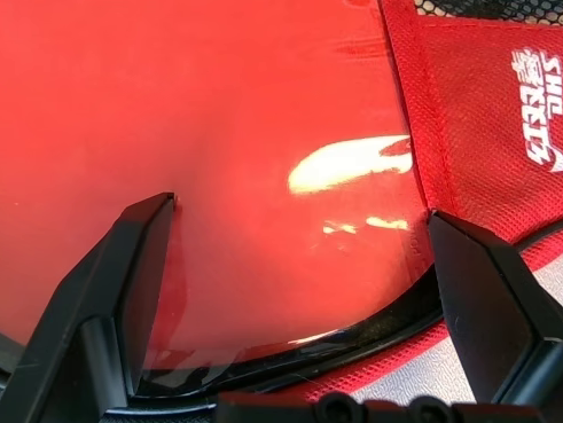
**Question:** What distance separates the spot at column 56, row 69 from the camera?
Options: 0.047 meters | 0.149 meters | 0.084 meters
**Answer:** 0.149 meters

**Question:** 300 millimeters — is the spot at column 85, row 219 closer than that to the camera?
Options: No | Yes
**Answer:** Yes

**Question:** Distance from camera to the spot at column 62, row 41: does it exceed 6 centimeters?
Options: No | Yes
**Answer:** Yes

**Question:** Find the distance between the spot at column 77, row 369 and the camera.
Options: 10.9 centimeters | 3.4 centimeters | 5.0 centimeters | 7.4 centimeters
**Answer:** 7.4 centimeters

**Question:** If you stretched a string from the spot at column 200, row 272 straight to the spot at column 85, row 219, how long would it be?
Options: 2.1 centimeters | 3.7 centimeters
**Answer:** 3.7 centimeters

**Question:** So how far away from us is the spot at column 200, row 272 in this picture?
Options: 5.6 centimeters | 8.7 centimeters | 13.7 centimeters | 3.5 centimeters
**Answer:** 13.7 centimeters

